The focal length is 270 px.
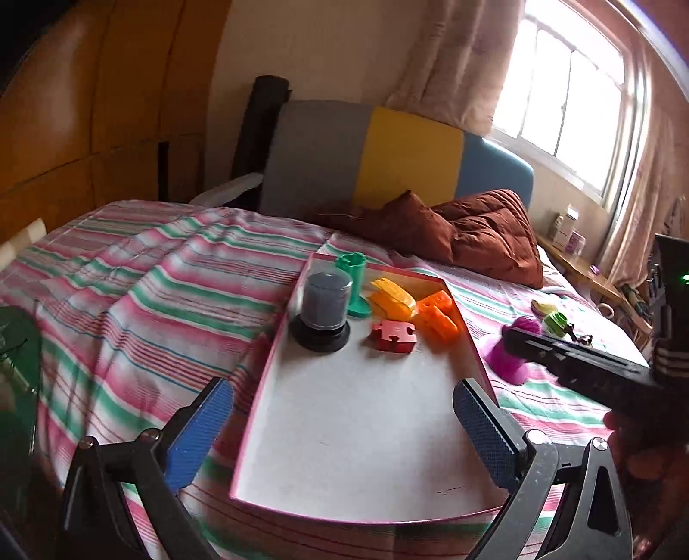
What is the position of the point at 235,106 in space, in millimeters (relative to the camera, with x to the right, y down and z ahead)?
(-548, -1004, 1005)

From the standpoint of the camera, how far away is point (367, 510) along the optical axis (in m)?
0.132

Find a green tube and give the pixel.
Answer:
(355, 280)

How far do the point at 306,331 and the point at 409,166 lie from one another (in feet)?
2.894

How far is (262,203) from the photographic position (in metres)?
1.000

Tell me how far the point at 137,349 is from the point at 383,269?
0.309 metres

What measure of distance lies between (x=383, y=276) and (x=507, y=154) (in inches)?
39.51

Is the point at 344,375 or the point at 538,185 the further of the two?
the point at 538,185

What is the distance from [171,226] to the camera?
40.1 centimetres

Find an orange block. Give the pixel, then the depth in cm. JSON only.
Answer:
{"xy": [437, 315], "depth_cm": 28.7}

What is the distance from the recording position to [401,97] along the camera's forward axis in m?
0.887

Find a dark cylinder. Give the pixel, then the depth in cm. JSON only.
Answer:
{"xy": [321, 310], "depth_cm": 22.7}

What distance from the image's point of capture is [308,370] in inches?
8.83

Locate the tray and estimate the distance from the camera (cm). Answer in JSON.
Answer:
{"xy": [366, 409], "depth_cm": 20.1}

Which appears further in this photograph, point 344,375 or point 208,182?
point 208,182

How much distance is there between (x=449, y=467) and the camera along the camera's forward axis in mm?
163

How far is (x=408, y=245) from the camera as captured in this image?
46.4cm

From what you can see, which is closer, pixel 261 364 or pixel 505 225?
pixel 261 364

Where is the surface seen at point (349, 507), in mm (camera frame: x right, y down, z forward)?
(5, 133, 133)

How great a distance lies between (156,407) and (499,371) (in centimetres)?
34.2

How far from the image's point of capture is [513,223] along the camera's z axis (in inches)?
22.07
